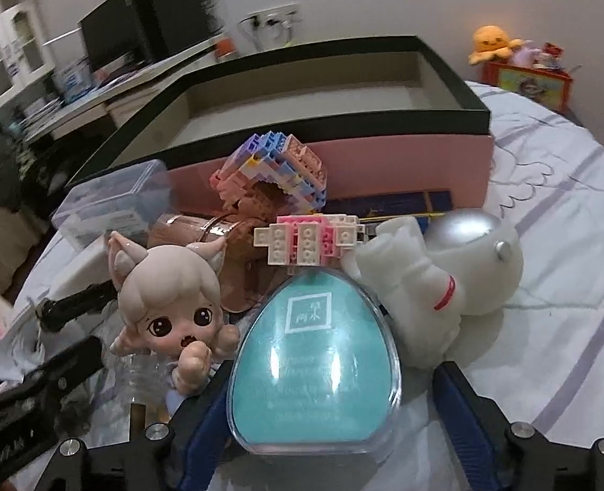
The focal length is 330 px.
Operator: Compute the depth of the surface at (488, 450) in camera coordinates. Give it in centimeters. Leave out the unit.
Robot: 5.5
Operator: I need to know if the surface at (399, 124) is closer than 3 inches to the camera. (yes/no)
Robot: no
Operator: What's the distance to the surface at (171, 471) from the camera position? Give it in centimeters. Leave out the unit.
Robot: 5.9
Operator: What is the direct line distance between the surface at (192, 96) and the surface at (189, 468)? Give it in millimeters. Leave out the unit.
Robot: 406
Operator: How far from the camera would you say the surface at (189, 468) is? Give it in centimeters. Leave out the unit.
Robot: 6.0
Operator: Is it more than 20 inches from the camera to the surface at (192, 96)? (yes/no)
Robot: no
